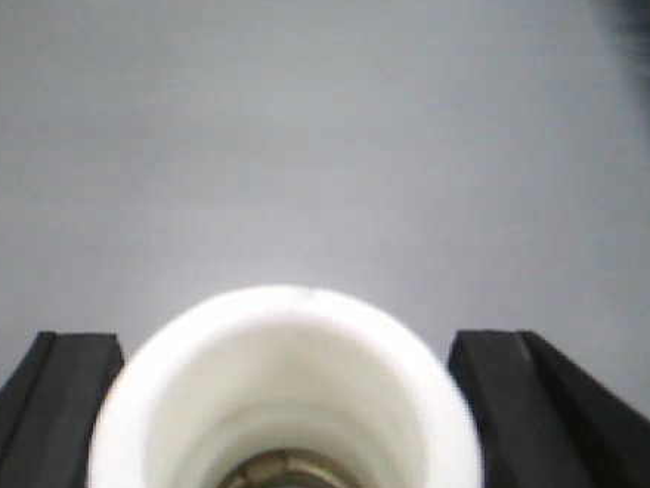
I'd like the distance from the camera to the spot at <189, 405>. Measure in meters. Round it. Around 0.1m.
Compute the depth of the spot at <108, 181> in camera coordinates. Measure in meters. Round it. Around 1.5m.
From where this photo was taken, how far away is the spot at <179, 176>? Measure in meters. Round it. Around 1.5m.
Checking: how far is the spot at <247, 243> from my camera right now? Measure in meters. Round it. Around 1.4m.
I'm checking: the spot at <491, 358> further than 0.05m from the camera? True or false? True.
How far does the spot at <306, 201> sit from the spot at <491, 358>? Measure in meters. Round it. Around 1.4m.
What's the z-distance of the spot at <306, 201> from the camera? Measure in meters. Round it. Around 1.5m.
